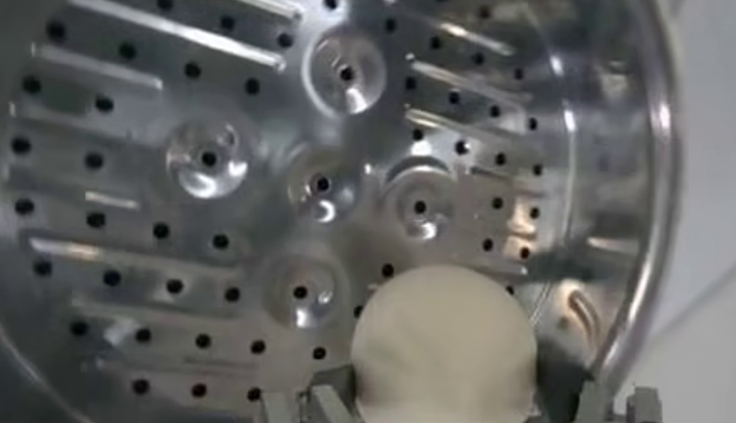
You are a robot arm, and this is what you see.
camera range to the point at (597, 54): 263 millimeters.
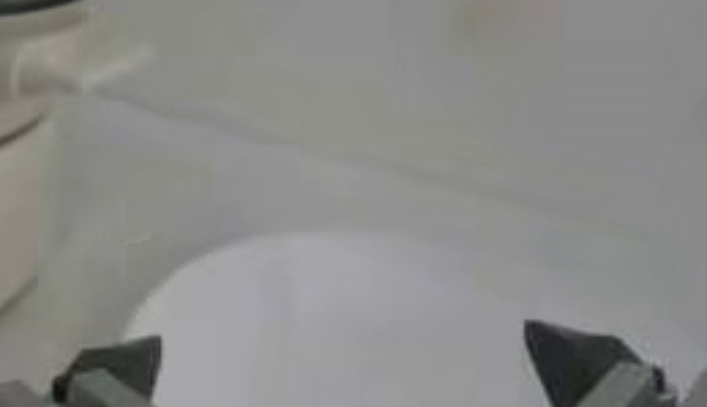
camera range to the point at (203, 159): 638 millimeters.
